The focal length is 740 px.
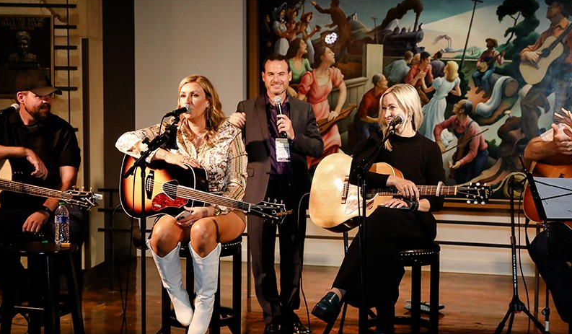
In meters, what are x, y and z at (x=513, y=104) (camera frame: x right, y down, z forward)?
(2.14, -0.59, 6.86)

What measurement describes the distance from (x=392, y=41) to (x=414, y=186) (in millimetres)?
3130

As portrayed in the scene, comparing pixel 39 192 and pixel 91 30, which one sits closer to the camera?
pixel 39 192

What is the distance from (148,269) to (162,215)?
3.26 metres

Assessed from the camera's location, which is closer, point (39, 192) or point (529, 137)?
point (39, 192)

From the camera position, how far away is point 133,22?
25.4ft

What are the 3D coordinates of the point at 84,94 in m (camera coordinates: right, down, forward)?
(-1.79, -0.65, 6.58)

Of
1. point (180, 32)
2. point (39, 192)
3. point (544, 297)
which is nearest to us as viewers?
point (39, 192)

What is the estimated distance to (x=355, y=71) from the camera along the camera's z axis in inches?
285

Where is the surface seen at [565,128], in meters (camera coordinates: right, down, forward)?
(1.69, -0.23, 4.39)

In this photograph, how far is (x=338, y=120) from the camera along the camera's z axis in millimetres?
7326

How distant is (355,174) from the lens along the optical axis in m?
4.45

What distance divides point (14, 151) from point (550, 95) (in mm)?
4677

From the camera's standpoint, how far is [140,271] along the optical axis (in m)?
7.35

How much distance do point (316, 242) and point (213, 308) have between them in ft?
10.9

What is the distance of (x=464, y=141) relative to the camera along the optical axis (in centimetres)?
702

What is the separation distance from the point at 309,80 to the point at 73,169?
286 cm

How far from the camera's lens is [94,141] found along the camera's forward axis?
22.2 feet

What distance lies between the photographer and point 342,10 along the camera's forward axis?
723 centimetres

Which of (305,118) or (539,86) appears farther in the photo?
(539,86)

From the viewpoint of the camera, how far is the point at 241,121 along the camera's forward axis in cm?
503

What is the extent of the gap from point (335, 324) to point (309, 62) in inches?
117

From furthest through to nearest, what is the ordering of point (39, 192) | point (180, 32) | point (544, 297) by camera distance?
point (180, 32) → point (544, 297) → point (39, 192)
